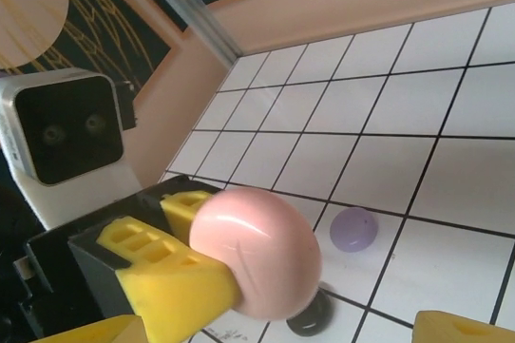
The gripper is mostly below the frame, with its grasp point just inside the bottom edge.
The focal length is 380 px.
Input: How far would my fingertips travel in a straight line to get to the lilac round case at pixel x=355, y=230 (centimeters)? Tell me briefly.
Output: The fingertips are 30.0 cm from the lilac round case.
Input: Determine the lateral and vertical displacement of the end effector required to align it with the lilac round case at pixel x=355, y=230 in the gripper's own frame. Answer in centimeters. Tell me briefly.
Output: The gripper should go 8.3 cm right and 13.0 cm down.
